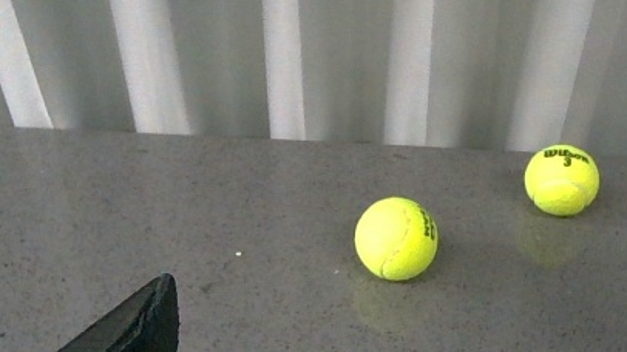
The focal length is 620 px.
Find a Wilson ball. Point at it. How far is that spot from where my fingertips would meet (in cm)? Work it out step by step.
Where the fingertips would meet: pixel (422, 302), depth: about 10.2 cm
Wilson ball: pixel (562, 172), depth: about 57.5 cm
Forward = object depth - fingertip depth = 57.5 - 10.2 = 47.3 cm
Right of the fingertips: about 17.2 cm
Down from the fingertips: about -2.2 cm
Distance = sqrt(forward^2 + right^2 + down^2) = sqrt(47.3^2 + 17.2^2 + (-2.2)^2) = 50.4 cm
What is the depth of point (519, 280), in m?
0.521
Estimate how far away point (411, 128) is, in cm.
70.3
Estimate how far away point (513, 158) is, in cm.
70.4
